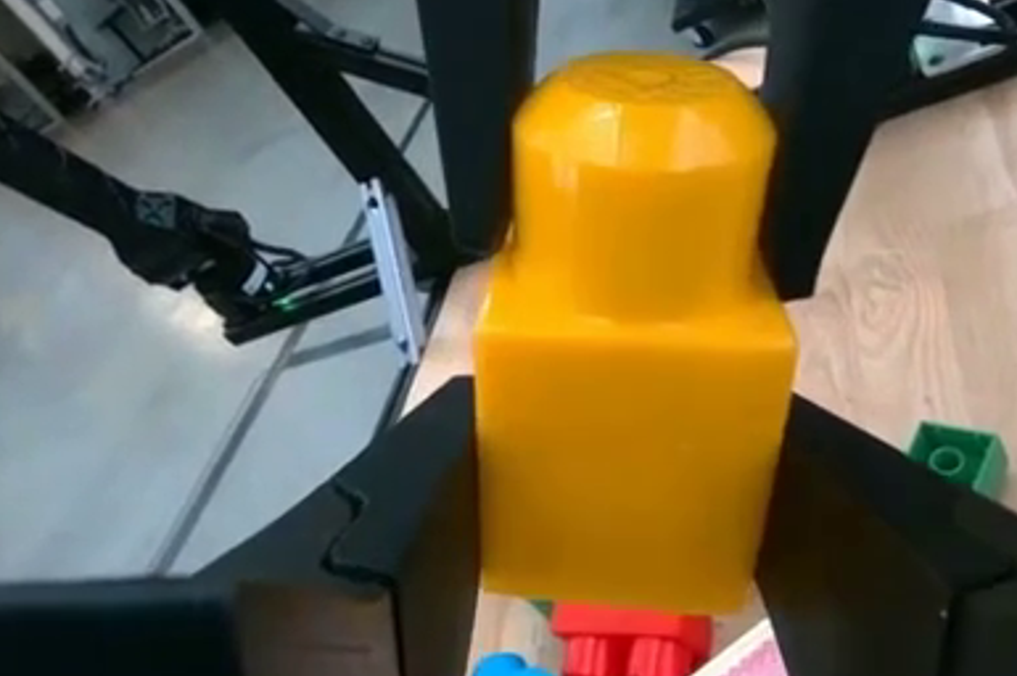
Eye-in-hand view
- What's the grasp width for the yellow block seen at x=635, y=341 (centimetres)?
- 3 centimetres.
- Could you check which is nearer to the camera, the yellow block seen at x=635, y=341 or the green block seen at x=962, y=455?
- The yellow block.
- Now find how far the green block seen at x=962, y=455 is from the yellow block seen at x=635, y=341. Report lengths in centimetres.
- 32 centimetres.
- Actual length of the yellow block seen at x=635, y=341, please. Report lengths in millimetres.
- 62 millimetres.
